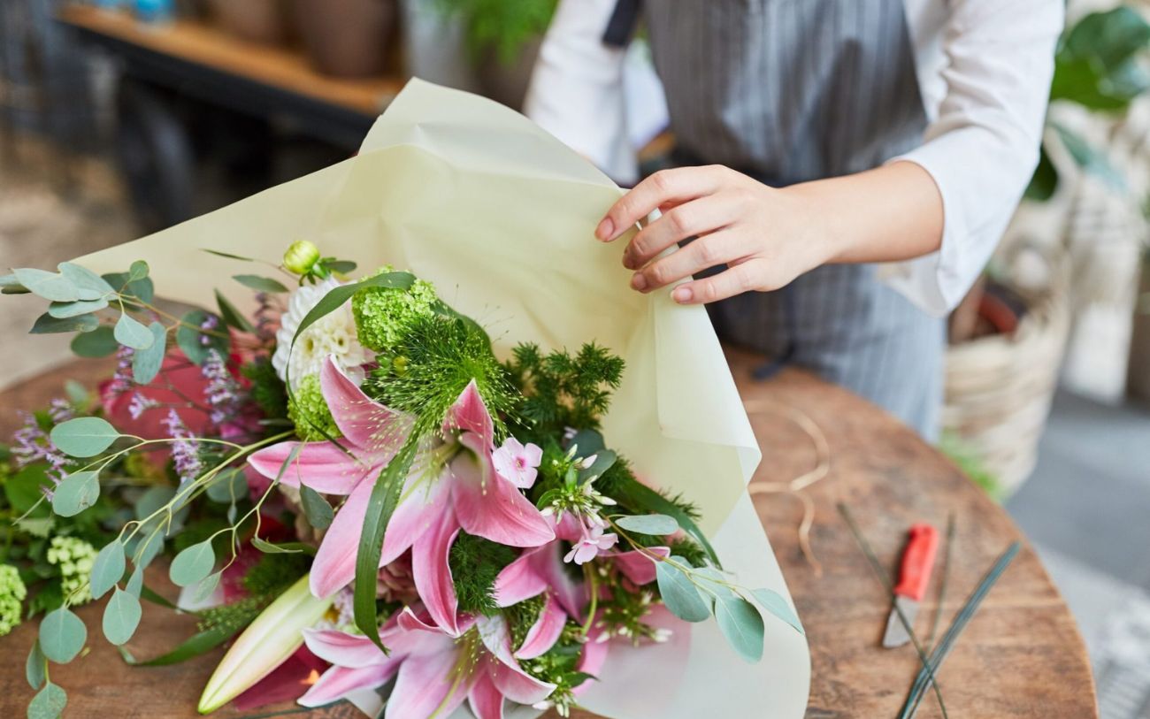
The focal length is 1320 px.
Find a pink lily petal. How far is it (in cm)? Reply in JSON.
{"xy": [437, 570], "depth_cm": 82.4}
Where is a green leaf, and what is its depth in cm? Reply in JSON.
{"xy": [376, 532], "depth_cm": 78.2}
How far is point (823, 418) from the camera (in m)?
1.195
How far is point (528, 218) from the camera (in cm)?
87.0
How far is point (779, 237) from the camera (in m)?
0.890
